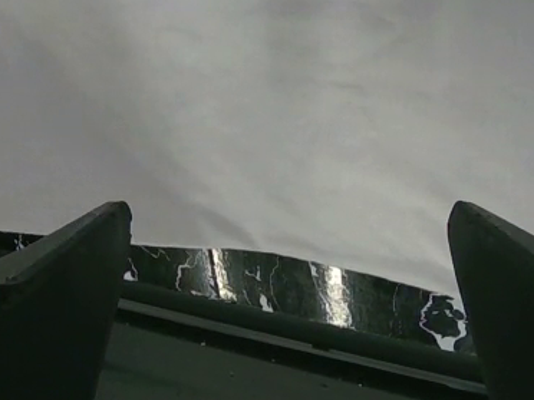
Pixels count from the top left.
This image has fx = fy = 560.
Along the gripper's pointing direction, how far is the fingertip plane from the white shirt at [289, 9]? 11.8 cm
